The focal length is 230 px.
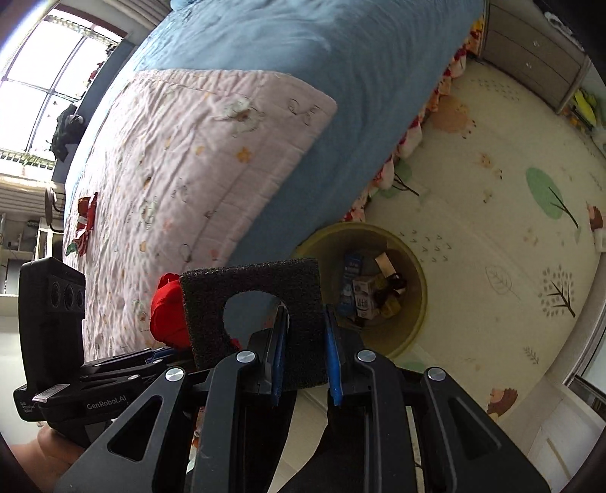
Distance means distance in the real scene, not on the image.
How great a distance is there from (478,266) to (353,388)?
67.5 centimetres

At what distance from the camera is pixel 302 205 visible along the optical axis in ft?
1.105

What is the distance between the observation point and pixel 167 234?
25.5 centimetres

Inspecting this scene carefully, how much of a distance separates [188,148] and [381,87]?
287 millimetres

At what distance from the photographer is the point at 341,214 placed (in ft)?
1.507

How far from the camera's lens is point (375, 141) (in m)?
0.355

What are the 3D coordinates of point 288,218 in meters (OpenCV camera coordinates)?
(-0.018, -0.053, 0.332)

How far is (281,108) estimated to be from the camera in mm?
212

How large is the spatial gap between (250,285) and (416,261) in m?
0.348

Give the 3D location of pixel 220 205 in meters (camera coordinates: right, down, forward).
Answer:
(-0.090, -0.055, 0.243)

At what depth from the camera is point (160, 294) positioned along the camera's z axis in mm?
141

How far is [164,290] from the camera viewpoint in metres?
0.142

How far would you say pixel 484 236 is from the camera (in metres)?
0.520

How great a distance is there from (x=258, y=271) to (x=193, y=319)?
4.0 cm

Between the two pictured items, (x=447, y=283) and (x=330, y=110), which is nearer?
(x=330, y=110)

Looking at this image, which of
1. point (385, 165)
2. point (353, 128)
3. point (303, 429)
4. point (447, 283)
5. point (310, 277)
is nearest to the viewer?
point (310, 277)

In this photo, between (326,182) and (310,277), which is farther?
(326,182)
